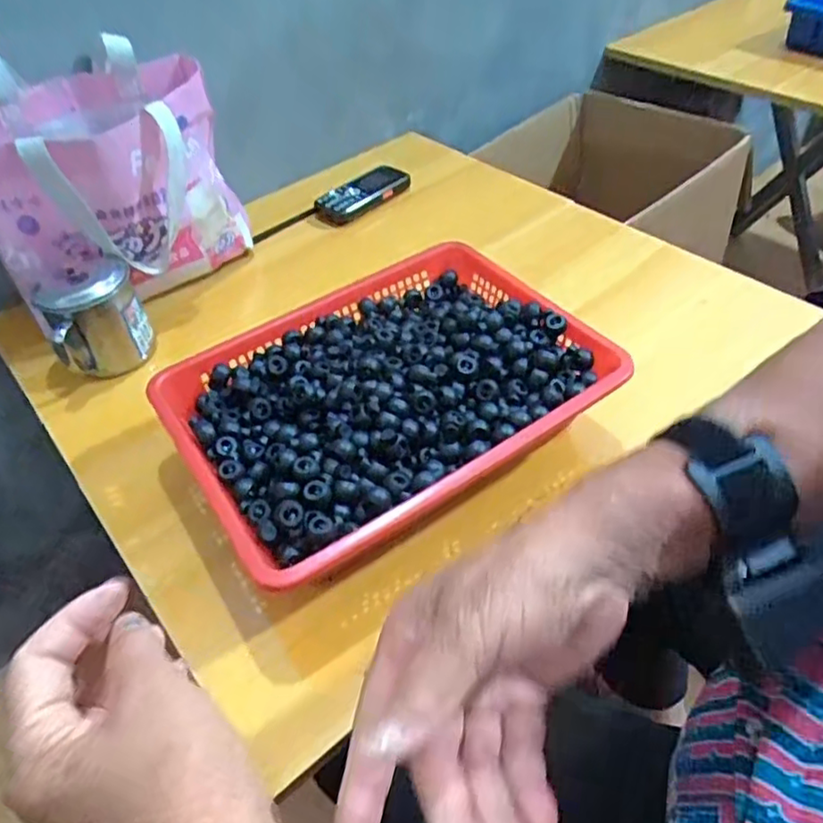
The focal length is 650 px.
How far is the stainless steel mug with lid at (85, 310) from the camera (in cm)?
59.1
